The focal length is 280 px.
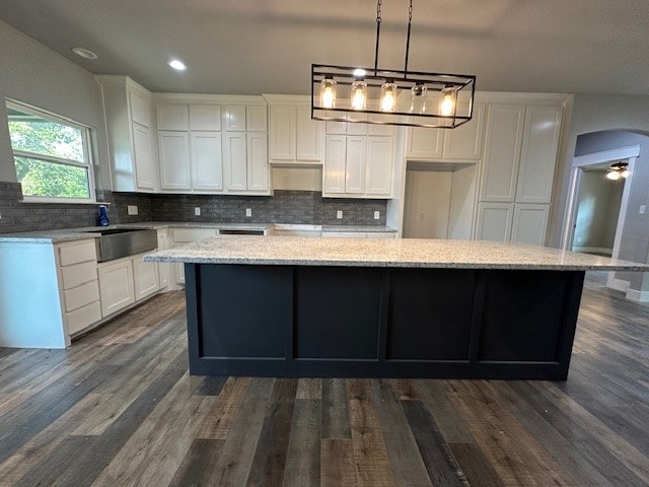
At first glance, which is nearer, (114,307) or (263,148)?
(114,307)

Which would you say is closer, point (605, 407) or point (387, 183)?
point (605, 407)

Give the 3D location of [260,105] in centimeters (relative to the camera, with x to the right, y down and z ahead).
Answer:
(-91, -195, 387)

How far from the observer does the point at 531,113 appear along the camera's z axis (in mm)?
3559

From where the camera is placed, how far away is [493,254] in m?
1.79

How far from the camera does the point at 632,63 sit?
8.95 ft

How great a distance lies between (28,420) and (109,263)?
151cm

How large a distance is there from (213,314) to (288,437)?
895mm

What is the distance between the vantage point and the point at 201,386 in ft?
6.01

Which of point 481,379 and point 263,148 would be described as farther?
point 263,148

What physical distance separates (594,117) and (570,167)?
669mm

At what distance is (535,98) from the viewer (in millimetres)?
3521

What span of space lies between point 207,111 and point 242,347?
343 cm

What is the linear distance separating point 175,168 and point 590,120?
5.61 meters

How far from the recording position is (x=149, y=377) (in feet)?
6.26

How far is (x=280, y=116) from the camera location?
3.88 meters

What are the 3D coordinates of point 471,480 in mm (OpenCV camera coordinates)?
(650, 1051, 1222)

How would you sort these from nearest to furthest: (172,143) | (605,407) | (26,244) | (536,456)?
1. (536,456)
2. (605,407)
3. (26,244)
4. (172,143)

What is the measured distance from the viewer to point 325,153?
12.9 feet

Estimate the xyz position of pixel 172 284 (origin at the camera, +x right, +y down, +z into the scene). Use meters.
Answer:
(-2.13, 0.58, 3.86)

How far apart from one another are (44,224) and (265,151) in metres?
2.55

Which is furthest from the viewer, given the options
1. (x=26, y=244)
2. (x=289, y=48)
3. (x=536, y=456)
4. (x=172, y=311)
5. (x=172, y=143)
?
(x=172, y=143)

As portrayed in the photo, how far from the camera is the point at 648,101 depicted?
3.50 m
